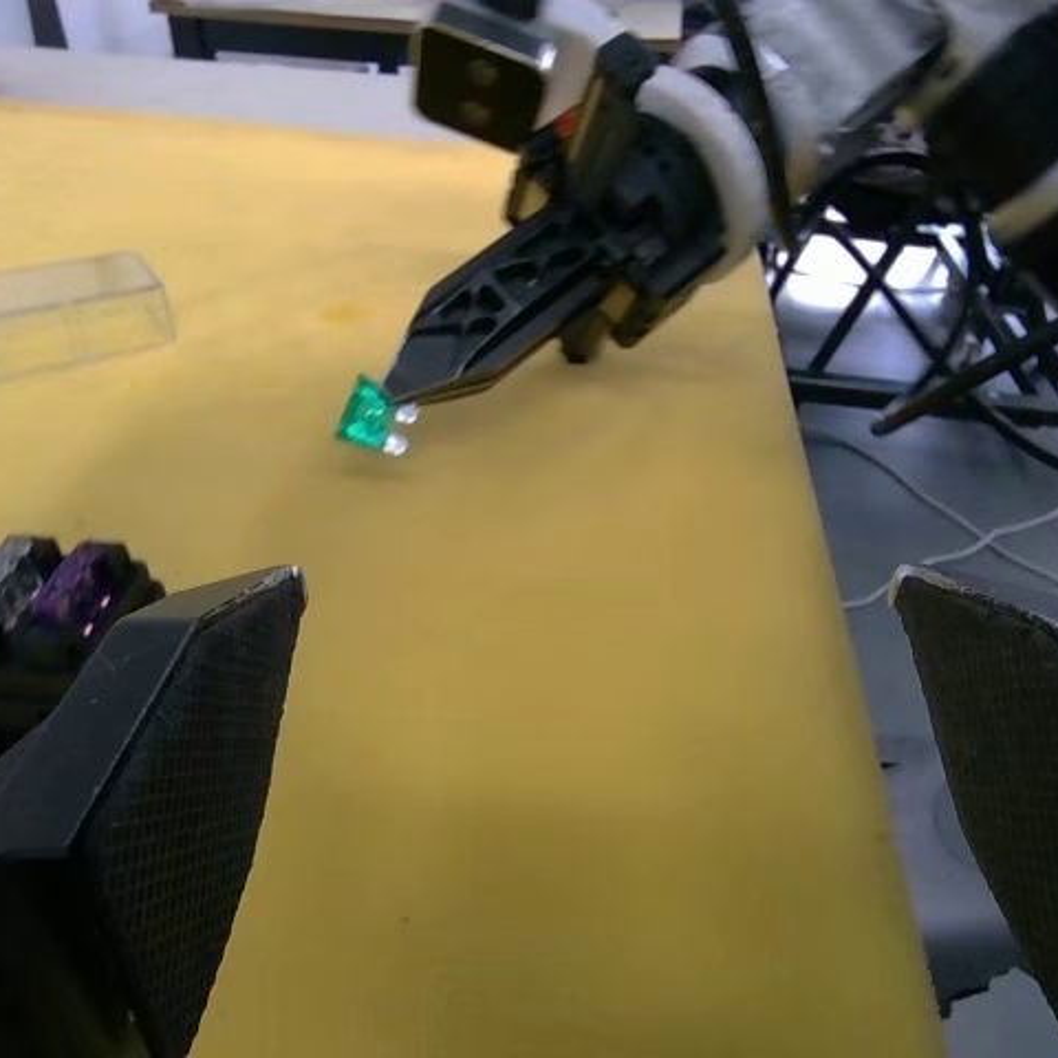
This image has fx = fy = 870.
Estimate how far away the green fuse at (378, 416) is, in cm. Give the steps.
True size ~ 1.5 cm
Endpoints: (367, 448), (387, 396)
Apparent size = sqrt((387 - 367)**2 + (448 - 396)**2) = 56 px
Depth = focal length * true size / apparent size = 870 * 1.5 / 56 = 23.3 cm
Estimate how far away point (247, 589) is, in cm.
9.1
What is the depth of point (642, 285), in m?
0.252
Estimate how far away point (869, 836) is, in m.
0.168
